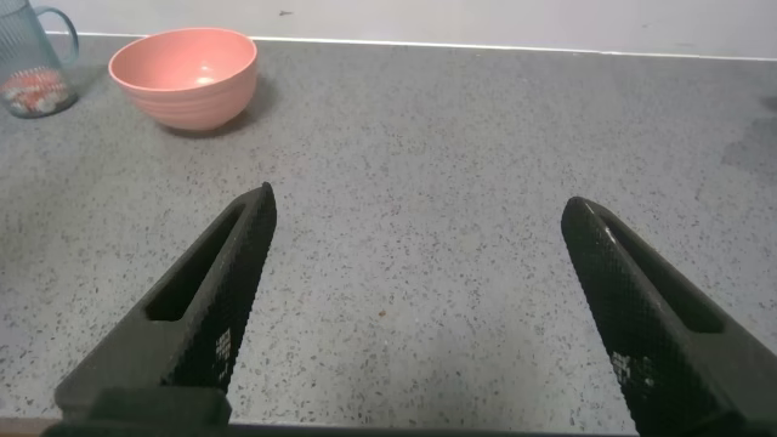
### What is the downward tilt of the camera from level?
About 47°

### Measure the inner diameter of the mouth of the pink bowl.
About 13.7 centimeters

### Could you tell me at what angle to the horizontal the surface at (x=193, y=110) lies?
About 72°

